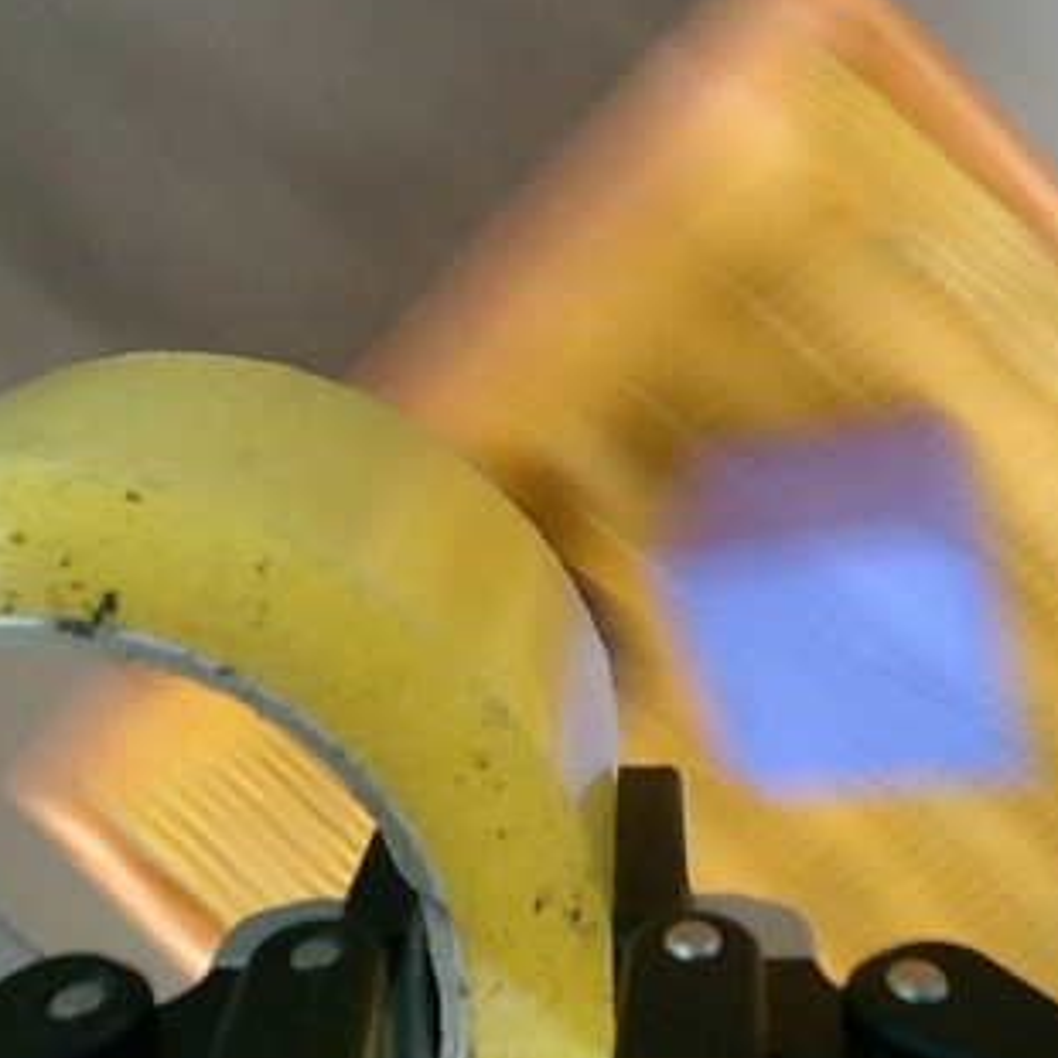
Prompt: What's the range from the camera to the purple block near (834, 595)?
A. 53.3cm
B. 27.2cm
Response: B.

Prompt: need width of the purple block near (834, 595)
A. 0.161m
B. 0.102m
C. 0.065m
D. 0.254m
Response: C.

